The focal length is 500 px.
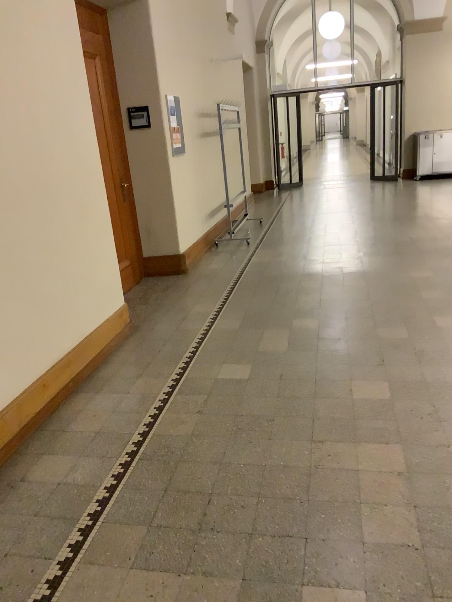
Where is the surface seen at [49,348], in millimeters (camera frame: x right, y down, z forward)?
(-1008, 308, 2879)

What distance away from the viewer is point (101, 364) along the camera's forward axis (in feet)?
11.1

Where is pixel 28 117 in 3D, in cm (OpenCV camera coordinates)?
(-108, -97, 274)

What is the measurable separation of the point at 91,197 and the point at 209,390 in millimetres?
1574

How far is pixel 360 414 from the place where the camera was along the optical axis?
99.6 inches

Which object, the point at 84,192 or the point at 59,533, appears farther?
the point at 84,192

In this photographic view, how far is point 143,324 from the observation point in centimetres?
404

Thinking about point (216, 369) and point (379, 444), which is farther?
point (216, 369)

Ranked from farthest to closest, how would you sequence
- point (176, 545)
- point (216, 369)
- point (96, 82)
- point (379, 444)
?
point (96, 82)
point (216, 369)
point (379, 444)
point (176, 545)

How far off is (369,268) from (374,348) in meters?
1.82

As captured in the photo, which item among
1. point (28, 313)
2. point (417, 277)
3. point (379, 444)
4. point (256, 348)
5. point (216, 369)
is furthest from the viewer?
point (417, 277)

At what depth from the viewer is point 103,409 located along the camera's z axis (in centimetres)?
282

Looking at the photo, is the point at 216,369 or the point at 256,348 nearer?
the point at 216,369

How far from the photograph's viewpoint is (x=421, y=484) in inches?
79.0

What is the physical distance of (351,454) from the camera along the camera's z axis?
2.23 m

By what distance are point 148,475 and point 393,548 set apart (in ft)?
3.45

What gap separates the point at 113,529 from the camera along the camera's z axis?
1941mm

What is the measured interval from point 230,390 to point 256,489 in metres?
0.87

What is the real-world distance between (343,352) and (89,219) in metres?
1.91

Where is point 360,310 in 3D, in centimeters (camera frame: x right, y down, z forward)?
(105, 12, 388)

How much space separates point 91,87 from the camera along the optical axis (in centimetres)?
369

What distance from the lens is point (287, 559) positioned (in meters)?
1.73

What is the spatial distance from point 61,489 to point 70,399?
32.4 inches
